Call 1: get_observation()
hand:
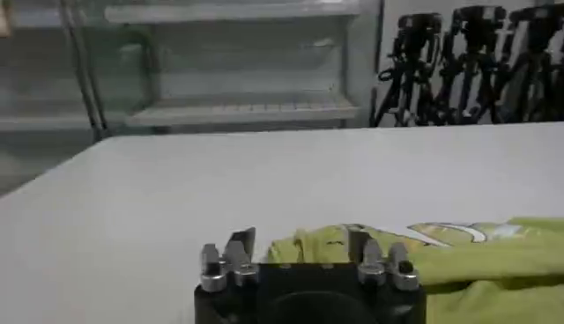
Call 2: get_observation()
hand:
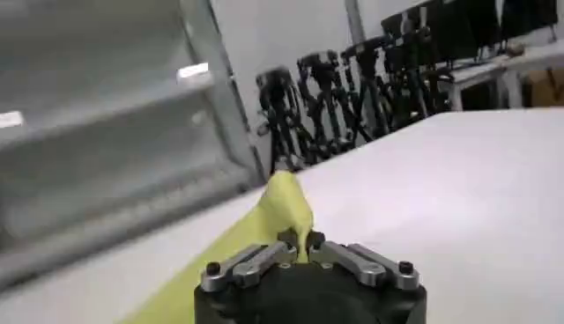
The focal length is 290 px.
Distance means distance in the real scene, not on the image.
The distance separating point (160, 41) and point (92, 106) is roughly 57.4 cm.
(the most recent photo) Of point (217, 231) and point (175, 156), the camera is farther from point (175, 156).
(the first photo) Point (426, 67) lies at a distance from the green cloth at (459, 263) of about 103.3 cm.
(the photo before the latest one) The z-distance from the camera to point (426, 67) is 109.2 cm.
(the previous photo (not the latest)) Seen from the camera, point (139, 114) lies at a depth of 115.3 cm.
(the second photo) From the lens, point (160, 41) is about 130.1 cm away.
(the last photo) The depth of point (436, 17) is 158.7 cm.
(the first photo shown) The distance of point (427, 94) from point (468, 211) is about 87.5 cm.
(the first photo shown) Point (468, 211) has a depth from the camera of 35.2 cm.
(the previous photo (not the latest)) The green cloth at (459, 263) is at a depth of 25.2 cm.
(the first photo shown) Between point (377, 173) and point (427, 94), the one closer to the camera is point (377, 173).
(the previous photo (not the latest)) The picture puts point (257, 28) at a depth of 133.3 cm.
